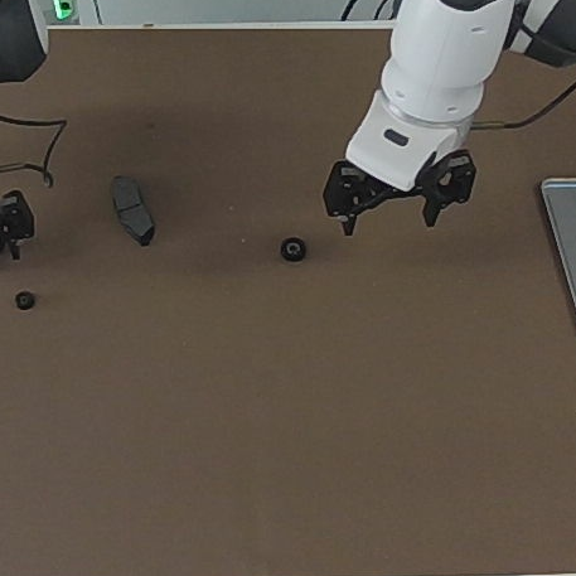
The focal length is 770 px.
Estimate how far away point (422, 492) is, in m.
0.83
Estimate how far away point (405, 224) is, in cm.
103.3
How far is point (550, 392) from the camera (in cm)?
89.9
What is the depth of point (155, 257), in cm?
99.5
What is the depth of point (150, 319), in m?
0.94
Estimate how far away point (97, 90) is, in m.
1.17
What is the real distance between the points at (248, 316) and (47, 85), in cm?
48.8
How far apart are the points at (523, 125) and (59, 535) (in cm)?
81.3
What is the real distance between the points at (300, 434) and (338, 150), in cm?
40.6
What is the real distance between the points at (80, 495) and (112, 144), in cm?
47.6
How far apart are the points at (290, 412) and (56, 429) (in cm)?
26.3
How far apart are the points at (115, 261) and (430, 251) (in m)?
0.41
